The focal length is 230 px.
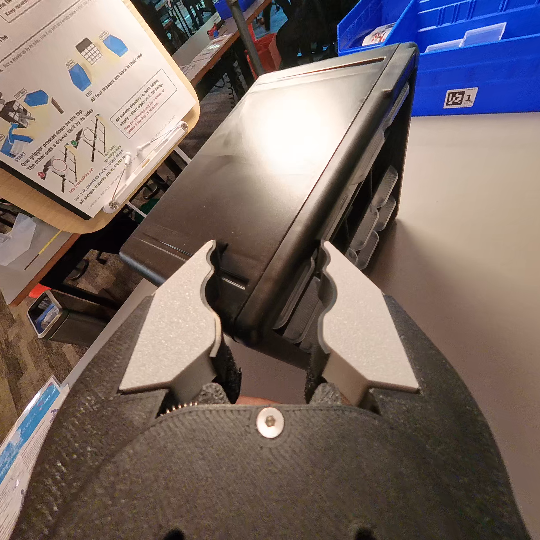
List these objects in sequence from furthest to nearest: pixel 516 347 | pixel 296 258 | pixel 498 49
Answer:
pixel 498 49
pixel 516 347
pixel 296 258

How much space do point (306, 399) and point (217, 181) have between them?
255mm

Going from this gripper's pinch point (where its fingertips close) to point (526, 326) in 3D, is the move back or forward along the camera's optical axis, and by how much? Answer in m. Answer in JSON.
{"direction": "forward", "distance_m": 0.085}

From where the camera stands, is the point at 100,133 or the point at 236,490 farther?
the point at 100,133

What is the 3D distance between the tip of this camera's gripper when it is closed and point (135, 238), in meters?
0.12

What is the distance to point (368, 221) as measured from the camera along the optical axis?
9.85 inches

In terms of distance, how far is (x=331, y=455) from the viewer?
0.04 m

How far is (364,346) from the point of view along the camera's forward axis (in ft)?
0.24

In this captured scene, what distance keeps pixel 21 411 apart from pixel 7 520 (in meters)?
2.14

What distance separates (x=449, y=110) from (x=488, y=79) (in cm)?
6.0

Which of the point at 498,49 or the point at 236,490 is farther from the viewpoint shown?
the point at 498,49

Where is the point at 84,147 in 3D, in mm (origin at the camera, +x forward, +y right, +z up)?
(341, -280, 185)

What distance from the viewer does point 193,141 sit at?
2.78m

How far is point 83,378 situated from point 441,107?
577mm

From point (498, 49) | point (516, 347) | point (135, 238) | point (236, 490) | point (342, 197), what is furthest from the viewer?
point (498, 49)

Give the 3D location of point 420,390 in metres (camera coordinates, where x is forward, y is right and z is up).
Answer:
(0.060, 0.040, -0.032)

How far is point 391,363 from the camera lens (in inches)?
2.62

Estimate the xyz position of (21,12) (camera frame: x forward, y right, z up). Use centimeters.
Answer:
(27.8, -30.5, 31.6)

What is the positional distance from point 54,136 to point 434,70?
0.58 metres

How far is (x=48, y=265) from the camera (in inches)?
47.50

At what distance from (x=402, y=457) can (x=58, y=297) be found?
2167 mm

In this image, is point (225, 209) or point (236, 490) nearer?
point (236, 490)

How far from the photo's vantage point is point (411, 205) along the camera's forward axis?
0.35 m

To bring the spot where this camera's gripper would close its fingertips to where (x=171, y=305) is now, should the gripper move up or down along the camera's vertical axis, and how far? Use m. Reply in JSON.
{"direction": "down", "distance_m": 0.030}

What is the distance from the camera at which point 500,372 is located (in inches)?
9.00

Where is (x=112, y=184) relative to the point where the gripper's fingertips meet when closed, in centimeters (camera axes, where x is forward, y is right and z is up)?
(22.2, -26.1, 12.5)

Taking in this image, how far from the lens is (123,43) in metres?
0.34
